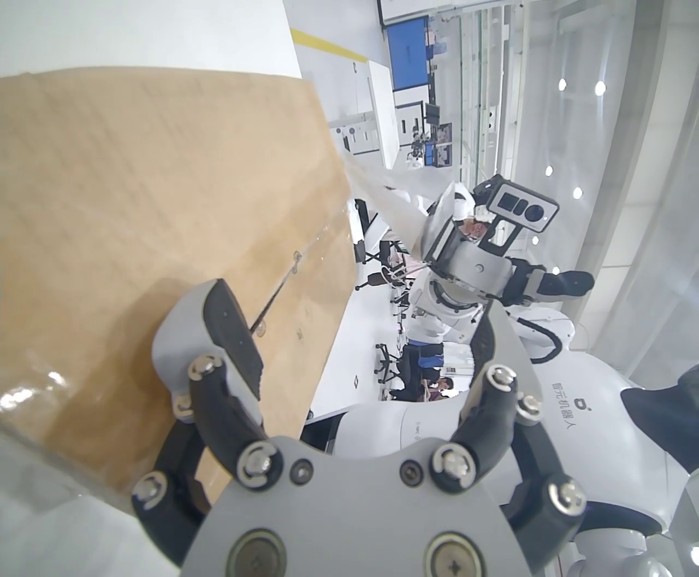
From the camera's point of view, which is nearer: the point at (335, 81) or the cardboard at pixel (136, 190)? the cardboard at pixel (136, 190)
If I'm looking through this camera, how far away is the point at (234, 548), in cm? 4.5 cm
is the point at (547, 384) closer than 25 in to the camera yes
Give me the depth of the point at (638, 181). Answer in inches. 147.2 in
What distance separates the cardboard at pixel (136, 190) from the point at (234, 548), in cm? 11.5 cm
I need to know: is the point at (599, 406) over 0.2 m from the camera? yes
